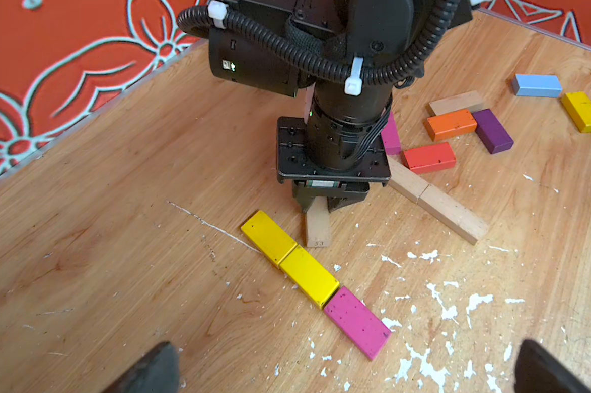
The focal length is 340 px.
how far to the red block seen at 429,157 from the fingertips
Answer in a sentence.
The Euclidean distance from the gripper fingertips to the red block seen at 429,157 is 0.344 m.
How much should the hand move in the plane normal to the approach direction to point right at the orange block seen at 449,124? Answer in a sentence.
The alignment correction needed for the orange block seen at 449,124 in the gripper's own frame is 0.137 m right and 0.070 m down.
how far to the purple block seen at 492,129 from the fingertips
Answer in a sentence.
The Euclidean distance from the gripper fingertips to the purple block seen at 492,129 is 0.410 m.
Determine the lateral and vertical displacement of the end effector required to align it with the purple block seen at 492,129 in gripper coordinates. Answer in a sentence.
To line the gripper up with the purple block seen at 492,129 in its own frame, it should move 0.192 m right and 0.074 m down.
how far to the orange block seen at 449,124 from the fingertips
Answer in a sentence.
The Euclidean distance from the gripper fingertips to the orange block seen at 449,124 is 0.394 m.
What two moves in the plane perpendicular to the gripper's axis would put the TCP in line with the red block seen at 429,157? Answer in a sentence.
The in-plane displacement from the gripper axis to the red block seen at 429,157 amounts to 0.103 m right and 0.092 m down.
